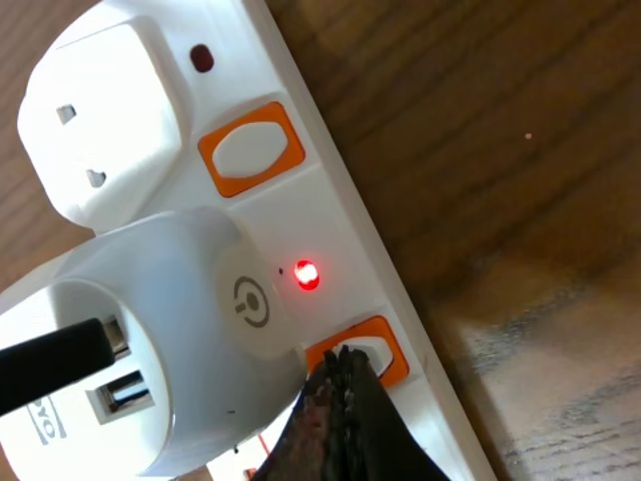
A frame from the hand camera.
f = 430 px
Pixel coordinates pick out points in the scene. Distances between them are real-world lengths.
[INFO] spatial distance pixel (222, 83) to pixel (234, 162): 1.8 cm
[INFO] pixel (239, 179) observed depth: 10.1 cm
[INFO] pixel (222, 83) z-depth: 10.0 cm
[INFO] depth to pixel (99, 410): 7.9 cm
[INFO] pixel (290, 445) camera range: 6.2 cm
